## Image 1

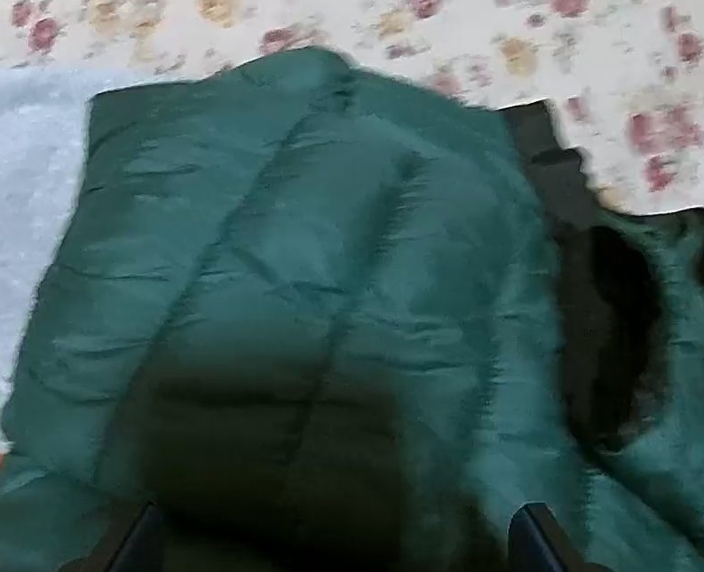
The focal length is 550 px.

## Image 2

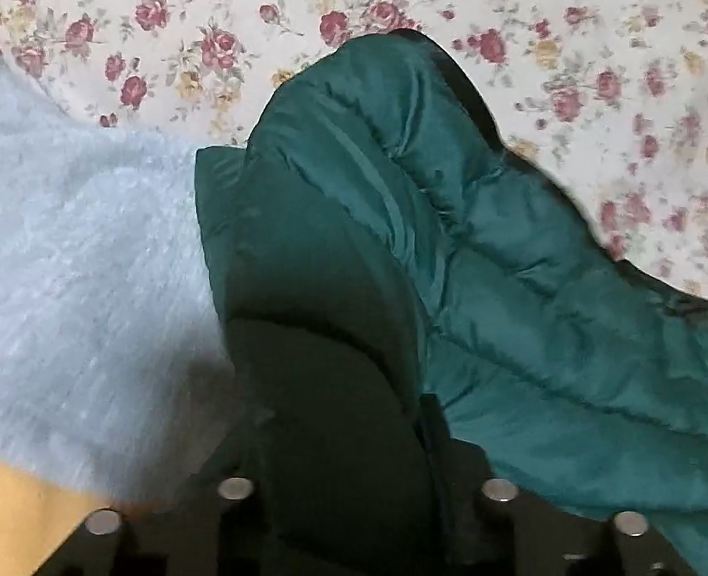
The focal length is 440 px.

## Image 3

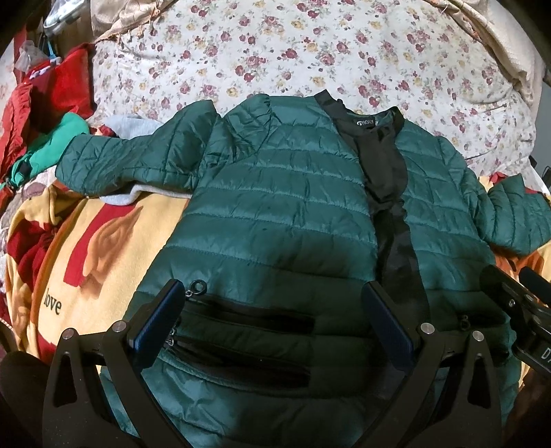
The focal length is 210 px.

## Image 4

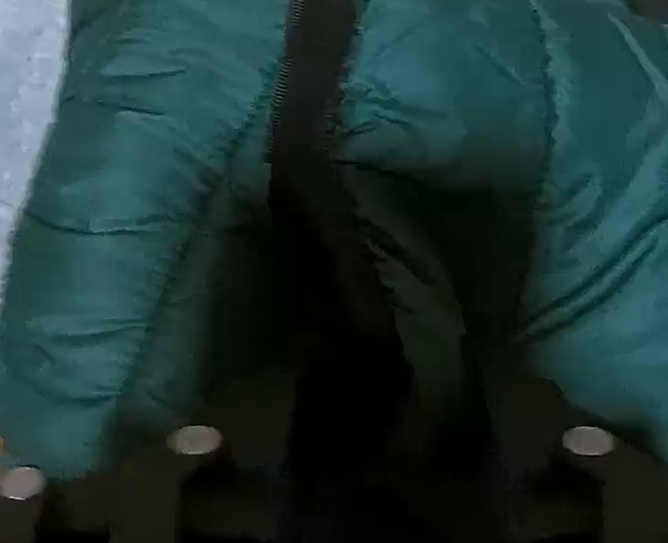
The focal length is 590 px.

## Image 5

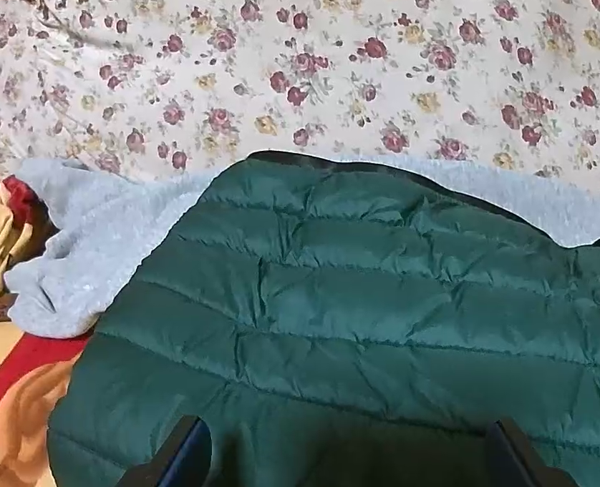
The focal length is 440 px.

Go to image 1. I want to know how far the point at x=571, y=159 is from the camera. about 26 centimetres
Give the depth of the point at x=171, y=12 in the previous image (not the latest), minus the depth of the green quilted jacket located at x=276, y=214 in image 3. -7 centimetres
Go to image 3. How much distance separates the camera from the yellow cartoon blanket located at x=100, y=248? about 21 centimetres
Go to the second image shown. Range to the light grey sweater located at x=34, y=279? about 15 centimetres
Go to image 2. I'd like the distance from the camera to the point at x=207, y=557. about 6 centimetres
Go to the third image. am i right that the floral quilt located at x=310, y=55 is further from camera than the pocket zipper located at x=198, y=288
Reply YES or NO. YES
